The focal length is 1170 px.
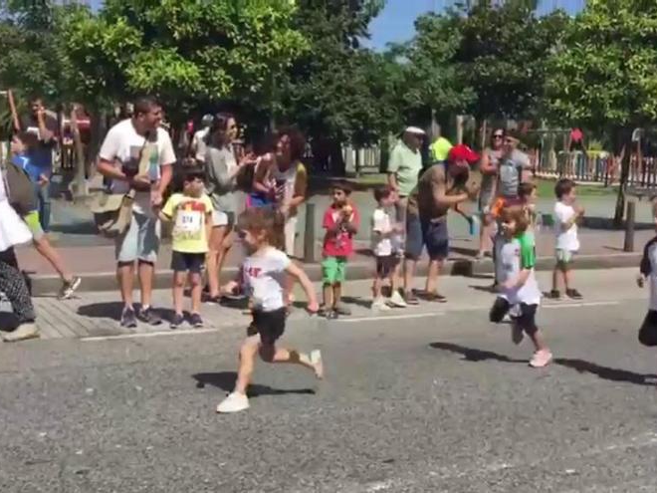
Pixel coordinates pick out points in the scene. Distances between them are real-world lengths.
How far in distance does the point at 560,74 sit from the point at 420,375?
40.5 ft

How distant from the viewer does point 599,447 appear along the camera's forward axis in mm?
6009

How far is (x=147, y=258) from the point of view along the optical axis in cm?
946

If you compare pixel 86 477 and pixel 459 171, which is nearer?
pixel 86 477

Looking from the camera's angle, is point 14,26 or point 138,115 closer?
point 138,115

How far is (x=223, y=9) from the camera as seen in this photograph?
16.4m

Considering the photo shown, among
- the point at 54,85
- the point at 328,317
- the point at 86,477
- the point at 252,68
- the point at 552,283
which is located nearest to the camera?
the point at 86,477

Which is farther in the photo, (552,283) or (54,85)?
(54,85)

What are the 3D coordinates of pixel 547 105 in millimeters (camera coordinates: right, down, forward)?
(3691, -2377, 19670)

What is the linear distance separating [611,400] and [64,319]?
4.87 meters

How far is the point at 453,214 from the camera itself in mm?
20347

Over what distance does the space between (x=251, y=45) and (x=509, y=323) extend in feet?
26.2

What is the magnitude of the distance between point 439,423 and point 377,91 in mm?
23287

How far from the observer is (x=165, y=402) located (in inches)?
273

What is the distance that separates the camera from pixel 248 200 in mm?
10855

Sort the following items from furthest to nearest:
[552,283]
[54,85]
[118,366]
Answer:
[54,85], [552,283], [118,366]

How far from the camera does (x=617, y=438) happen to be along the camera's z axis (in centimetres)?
619

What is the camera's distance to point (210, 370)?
787cm

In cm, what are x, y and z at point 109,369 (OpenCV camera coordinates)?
(-146, 82, 784)

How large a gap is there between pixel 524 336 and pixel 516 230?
3.64ft

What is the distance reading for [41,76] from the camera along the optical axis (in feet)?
74.8

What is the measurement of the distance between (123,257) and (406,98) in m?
20.6

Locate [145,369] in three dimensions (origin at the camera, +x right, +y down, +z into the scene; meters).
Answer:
(-1.23, 0.82, 7.89)
